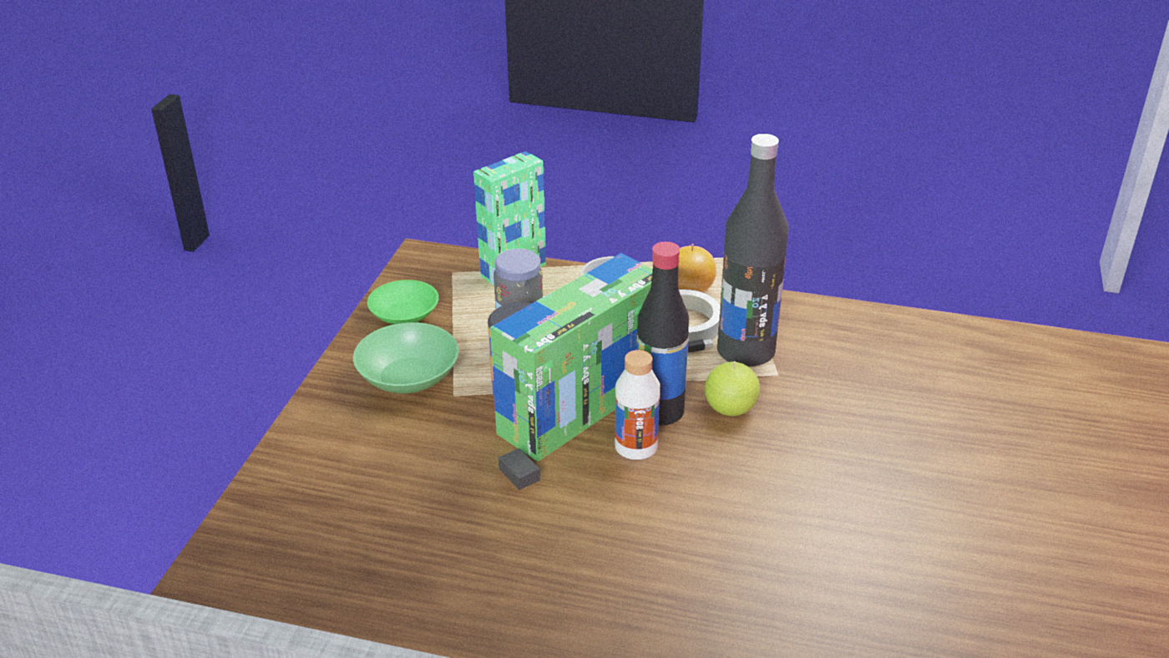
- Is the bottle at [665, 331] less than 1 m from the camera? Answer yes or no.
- no
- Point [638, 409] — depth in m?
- 1.38 m
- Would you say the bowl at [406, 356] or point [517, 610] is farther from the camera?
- the bowl at [406, 356]
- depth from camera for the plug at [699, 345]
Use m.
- 1.58 m
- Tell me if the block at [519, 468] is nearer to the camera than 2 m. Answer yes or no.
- yes
